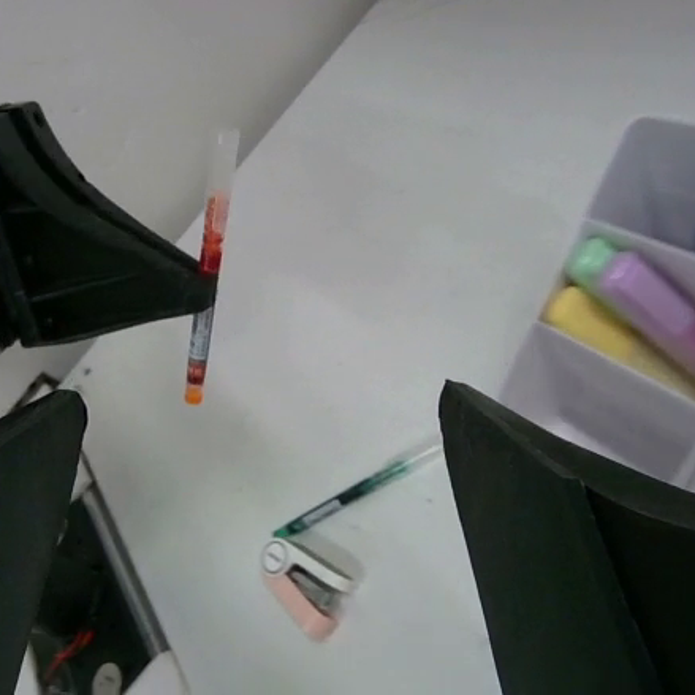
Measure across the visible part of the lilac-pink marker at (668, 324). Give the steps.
Real size ≈ 2.4 cm
Endpoints: (653, 342), (689, 301)
Apparent size = √((689 − 653)² + (342 − 301)²) = 55 px
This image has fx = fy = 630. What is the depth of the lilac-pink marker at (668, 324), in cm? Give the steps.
Distance from the camera = focal length × real size / apparent size = 630 × 2.4 / 55 = 27.5 cm
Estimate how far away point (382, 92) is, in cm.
64.1
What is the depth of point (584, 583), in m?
0.078
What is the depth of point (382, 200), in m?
0.562
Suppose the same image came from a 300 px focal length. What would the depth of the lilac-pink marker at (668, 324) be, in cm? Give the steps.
Distance from the camera = focal length × real size / apparent size = 300 × 2.4 / 55 = 13.1 cm
